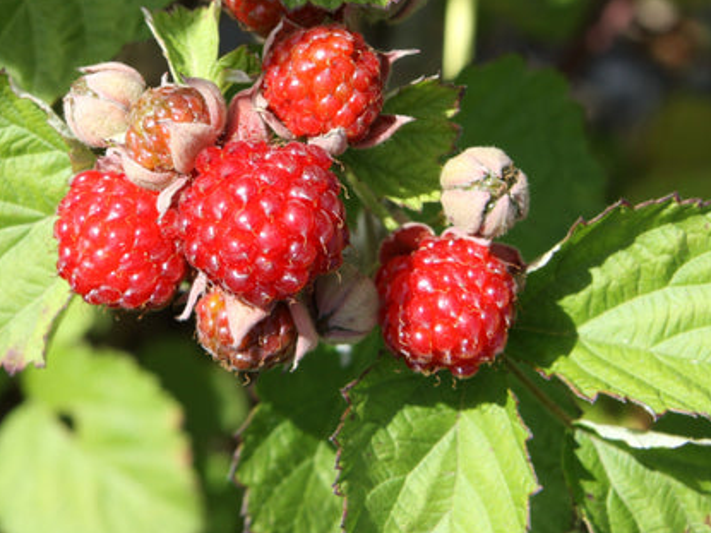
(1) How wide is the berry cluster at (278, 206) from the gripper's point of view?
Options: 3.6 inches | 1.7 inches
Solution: 1.7 inches
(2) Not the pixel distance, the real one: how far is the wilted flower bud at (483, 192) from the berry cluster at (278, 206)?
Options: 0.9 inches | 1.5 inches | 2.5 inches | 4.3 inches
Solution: 0.9 inches
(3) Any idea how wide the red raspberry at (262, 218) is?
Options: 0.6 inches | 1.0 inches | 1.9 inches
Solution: 0.6 inches
